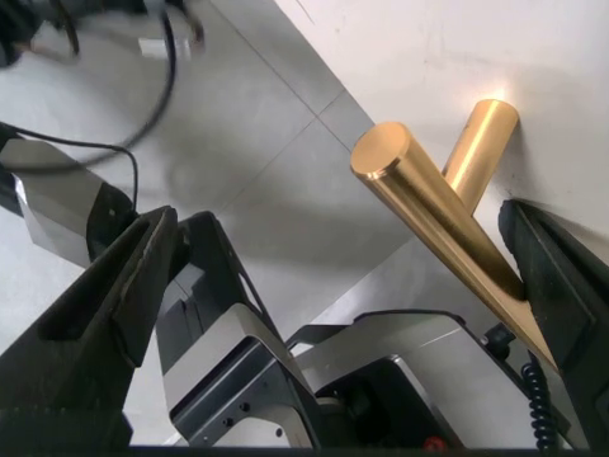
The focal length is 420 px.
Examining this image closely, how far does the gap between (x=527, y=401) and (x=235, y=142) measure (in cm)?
58.2

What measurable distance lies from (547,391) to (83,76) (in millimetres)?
764

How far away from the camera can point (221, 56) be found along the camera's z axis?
0.536 metres

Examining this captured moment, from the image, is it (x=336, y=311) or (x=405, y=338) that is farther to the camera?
(x=336, y=311)

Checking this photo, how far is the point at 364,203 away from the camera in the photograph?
0.794m

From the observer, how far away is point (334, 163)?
71.3cm

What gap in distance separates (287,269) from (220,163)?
31.2 centimetres

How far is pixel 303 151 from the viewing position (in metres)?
0.681

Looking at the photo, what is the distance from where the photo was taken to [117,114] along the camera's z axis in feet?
1.917

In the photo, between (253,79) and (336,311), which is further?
(336,311)

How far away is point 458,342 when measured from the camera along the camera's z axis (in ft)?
2.243

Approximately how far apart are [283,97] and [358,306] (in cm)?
55.3

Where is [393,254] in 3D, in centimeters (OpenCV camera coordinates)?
(20.0, 5.8, 92.2)

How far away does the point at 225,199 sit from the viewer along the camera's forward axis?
2.391 ft

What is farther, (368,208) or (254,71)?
(368,208)

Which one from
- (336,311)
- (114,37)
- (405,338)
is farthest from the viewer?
(336,311)

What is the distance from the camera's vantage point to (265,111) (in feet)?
2.005

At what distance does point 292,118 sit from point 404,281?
46.6cm

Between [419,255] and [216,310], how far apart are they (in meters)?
0.513

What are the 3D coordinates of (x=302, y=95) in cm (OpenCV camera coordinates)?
(-0.2, -19.0, 59.3)

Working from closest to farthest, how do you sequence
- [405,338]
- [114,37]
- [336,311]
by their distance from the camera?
[114,37]
[405,338]
[336,311]

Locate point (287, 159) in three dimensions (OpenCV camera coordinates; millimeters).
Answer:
(-28, -115, 689)

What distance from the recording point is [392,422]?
0.679 metres
